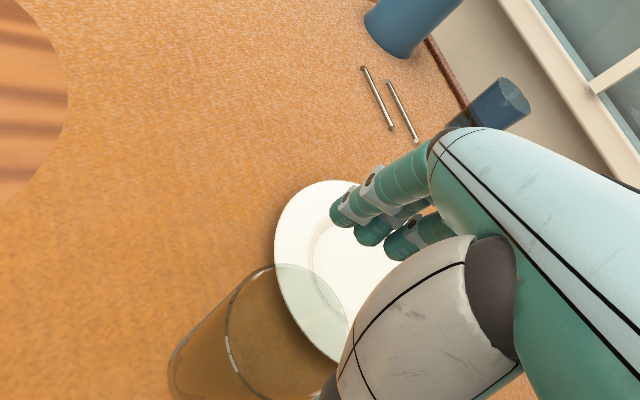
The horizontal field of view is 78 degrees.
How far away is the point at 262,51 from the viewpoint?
0.500 metres

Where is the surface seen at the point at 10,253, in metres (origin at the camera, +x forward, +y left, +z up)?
(0.262, 0.203, -0.035)

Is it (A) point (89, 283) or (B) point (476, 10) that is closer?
(A) point (89, 283)

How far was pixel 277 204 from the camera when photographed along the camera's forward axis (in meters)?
0.399

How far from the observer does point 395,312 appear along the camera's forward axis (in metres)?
0.090

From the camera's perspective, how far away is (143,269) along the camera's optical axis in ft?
0.990

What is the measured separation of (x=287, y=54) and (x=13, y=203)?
0.358 m

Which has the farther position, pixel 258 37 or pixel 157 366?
pixel 258 37

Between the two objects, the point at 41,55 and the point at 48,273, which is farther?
the point at 41,55

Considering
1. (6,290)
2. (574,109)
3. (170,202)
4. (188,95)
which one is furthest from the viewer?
(574,109)

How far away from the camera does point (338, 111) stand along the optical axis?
0.525 m

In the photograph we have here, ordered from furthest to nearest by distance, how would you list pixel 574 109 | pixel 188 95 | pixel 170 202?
pixel 574 109 > pixel 188 95 > pixel 170 202

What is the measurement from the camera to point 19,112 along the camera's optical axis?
0.308 m

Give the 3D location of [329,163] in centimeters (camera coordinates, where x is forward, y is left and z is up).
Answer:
(46.8, -1.1, 4.3)

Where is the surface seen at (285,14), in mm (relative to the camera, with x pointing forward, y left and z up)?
(567, 49, 263)

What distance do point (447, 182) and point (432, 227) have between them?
0.105m

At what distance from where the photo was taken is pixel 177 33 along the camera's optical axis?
43.7 cm

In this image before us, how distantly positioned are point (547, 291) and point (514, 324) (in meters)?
0.011

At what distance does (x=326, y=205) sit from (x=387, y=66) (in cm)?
34.6

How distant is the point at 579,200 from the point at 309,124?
0.420m

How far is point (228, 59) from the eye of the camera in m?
0.460

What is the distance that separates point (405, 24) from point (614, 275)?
2.140ft

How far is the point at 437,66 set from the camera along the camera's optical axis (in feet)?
2.548
